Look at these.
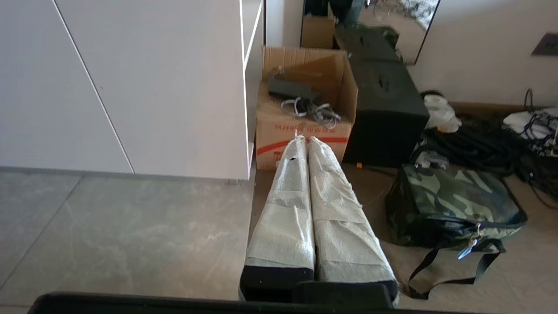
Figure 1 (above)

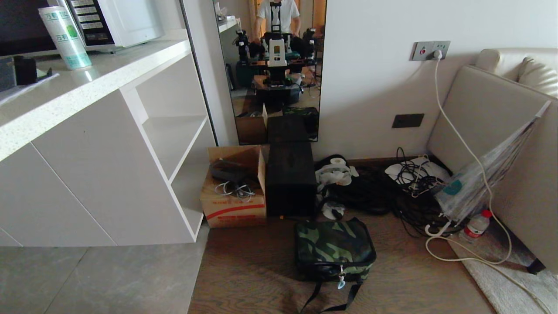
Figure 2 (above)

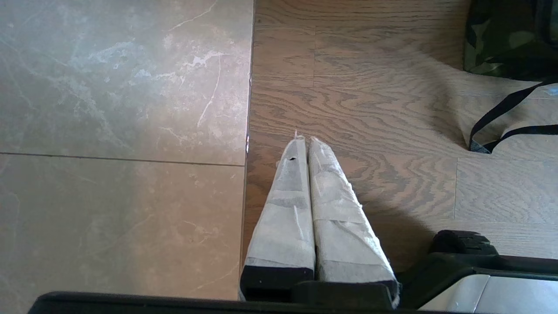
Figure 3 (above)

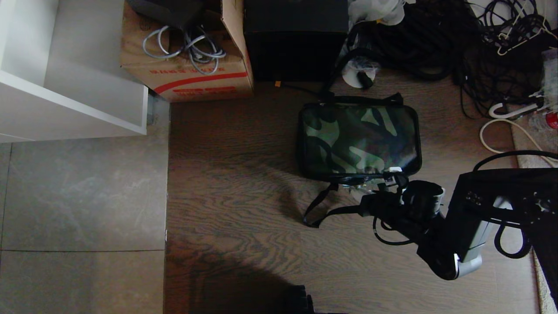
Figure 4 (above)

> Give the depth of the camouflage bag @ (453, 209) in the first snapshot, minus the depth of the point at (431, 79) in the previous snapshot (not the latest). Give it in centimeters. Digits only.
16.3
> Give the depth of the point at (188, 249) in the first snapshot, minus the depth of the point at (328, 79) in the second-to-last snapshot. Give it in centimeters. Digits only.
22.1
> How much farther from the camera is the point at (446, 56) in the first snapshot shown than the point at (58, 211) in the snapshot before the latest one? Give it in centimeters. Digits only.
58.9
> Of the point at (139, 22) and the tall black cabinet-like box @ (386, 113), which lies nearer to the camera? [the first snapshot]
point at (139, 22)
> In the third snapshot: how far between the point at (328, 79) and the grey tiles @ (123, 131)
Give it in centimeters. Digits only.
43.8
